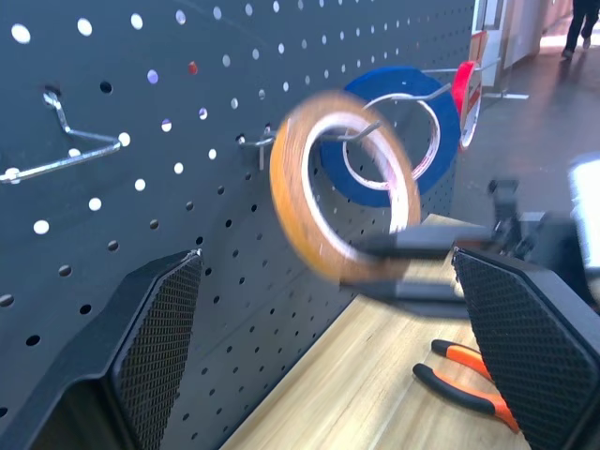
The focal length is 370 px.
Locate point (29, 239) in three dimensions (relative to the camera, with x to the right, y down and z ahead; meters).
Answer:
(-0.111, 0.005, 0.150)

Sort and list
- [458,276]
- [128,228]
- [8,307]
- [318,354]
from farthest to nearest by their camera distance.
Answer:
[318,354] → [128,228] → [8,307] → [458,276]

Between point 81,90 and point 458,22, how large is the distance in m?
0.471

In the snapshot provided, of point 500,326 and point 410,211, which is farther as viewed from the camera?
point 410,211

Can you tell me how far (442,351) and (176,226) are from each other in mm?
266

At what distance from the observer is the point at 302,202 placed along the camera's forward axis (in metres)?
0.162

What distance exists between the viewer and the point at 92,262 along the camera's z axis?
173mm

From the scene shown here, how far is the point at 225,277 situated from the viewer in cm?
24.7

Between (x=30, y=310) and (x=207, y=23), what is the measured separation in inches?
6.32

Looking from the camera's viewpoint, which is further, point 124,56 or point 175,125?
point 175,125

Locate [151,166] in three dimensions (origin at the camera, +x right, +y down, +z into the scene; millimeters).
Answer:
(-74, -30, 184)

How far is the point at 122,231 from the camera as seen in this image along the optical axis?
0.592 ft

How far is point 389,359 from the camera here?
1.109 feet

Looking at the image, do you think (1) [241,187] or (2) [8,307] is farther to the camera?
(1) [241,187]

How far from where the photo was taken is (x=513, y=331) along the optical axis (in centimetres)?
7.7

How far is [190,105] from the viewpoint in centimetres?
19.3

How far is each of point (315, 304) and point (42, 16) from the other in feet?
0.937

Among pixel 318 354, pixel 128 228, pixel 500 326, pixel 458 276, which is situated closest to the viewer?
pixel 500 326

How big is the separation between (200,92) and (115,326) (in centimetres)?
16.0

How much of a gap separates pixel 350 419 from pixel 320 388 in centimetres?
3.9

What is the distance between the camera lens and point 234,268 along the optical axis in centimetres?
25.1

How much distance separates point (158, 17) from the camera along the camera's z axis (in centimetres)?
16.9

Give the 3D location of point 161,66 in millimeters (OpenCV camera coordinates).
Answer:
(-66, -77, 175)
